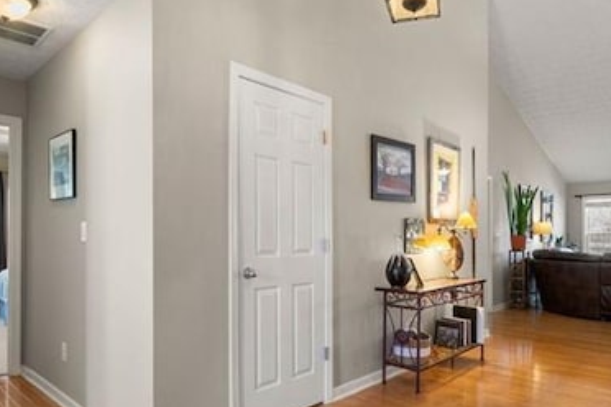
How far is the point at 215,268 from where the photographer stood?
2.37m

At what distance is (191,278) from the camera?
227cm

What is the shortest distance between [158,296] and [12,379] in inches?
89.3

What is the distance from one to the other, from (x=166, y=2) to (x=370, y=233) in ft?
6.39

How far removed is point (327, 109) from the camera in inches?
120

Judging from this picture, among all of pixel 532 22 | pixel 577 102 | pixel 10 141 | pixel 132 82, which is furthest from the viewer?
pixel 577 102

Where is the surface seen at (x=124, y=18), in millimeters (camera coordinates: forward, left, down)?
(2465, 934, -947)

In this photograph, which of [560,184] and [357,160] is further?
[560,184]

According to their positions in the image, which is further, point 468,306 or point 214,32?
point 468,306

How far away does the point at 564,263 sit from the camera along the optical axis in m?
5.71

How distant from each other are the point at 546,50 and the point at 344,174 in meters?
4.18

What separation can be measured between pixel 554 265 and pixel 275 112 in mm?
4872

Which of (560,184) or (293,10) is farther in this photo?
(560,184)

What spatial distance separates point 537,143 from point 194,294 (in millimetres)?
7526

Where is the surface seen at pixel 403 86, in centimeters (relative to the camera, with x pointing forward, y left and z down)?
(369, -80, -94)

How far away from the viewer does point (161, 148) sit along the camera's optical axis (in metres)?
2.20

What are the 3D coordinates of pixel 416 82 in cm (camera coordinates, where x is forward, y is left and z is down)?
(382, -94, -100)

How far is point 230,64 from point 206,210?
0.81m

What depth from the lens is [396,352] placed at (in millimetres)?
3289

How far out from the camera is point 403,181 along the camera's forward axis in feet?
11.7

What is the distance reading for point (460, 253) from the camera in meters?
4.05

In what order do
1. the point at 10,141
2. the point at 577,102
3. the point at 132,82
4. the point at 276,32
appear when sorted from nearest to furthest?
the point at 132,82 < the point at 276,32 < the point at 10,141 < the point at 577,102

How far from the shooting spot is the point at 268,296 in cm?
263
